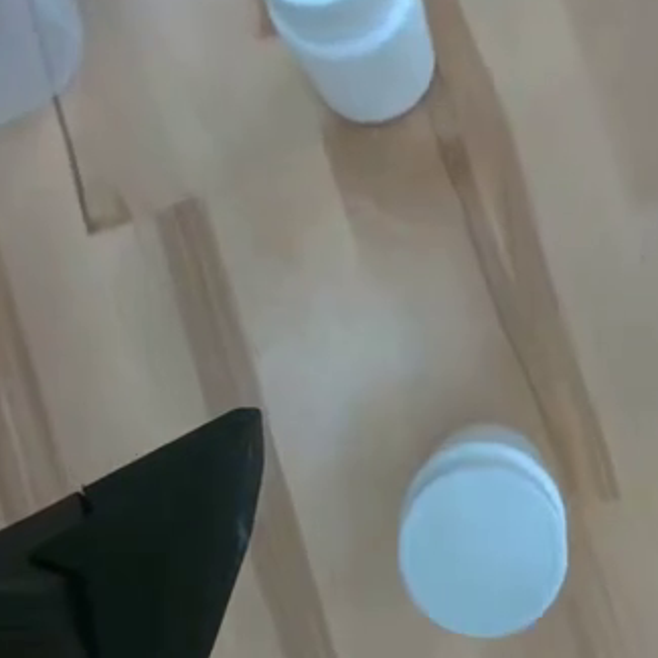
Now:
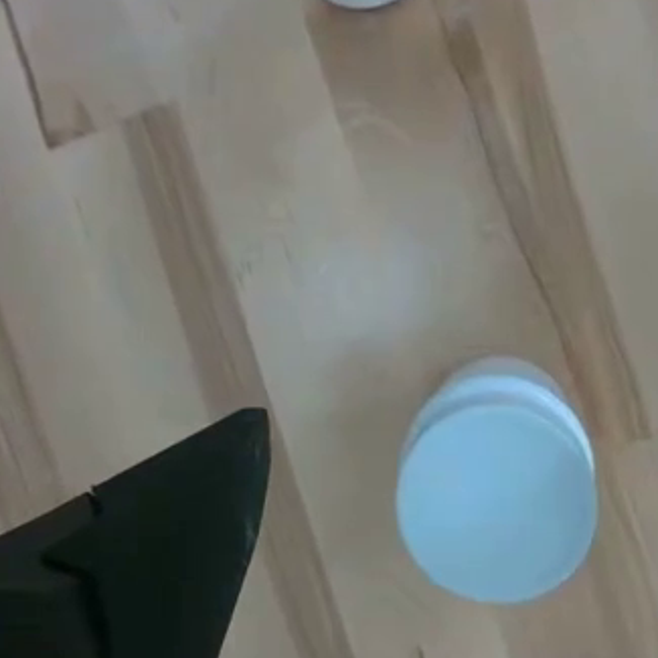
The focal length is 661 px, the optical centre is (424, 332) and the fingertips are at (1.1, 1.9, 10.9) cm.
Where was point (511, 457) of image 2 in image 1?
[496, 511]
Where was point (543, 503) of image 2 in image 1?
[523, 550]
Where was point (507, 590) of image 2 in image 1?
[490, 627]
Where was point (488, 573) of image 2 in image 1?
[476, 612]
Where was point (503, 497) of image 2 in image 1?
[489, 544]
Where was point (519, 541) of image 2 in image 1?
[502, 582]
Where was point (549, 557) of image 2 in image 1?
[527, 598]
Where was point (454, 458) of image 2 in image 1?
[449, 511]
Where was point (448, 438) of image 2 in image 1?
[443, 493]
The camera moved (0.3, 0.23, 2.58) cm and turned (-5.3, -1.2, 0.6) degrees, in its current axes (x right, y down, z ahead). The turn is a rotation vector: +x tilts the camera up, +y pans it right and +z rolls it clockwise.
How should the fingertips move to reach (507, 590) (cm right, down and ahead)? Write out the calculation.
In image 1: (490, 627)
Lens distortion: small
Corrected for the turn = (490, 627) rotated by (5.3, 1.2, -0.6) degrees = (504, 556)
Disparity in y = 556 − 590 = -34 px
Pixels from centre = 556 − 332 = 224 px
Depth = (focal length × move down − pixels from centre × move ahead) / disparity = (661 × 0.23 − 224 × 2.58) / (-34) = (152.03 − 577.92) / (-34) = -425.89 / (-34) = 12.5 cm
Right of the camera = (x − centre x) × depth / focal length = (507 − 424) × 12.5 / 661 = 1.6 cm
Down from the camera = (y − centre y) × depth / focal length = (590 − 332) × 12.5 / 661 = 4.9 cm
From the fingertips = (right, down, depth) − fingertips = (1.6, 4.9, 12.5) − (1.1, 1.9, 10.9) = (0.5, 3.0, 1.6) cm
If I closed now, would that point be between the fingertips? no
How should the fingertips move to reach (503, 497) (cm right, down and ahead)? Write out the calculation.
In image 1: (489, 544)
Lens distortion: small
Corrected for the turn = (489, 544) rotated by (5.3, 1.2, -0.6) degrees = (503, 478)
Disparity in y = 478 − 497 = -19 px
Pixels from centre = 478 − 332 = 146 px
Depth = (focal length × move down − pixels from centre × move ahead) / disparity = (661 × 0.23 − 146 × 2.58) / (-19) = (152.03 − 376.68) / (-19) = -224.65 / (-19) = 11.8 cm
Right of the camera = (x − centre x) × depth / focal length = (503 − 424) × 11.8 / 661 = 1.4 cm
Down from the camera = (y − centre y) × depth / focal length = (497 − 332) × 11.8 / 661 = 2.9 cm
From the fingertips = (right, down, depth) − fingertips = (1.4, 2.9, 11.8) − (1.1, 1.9, 10.9) = (0.3, 1.0, 0.9) cm
If I closed now, would that point be between the fingertips? maybe
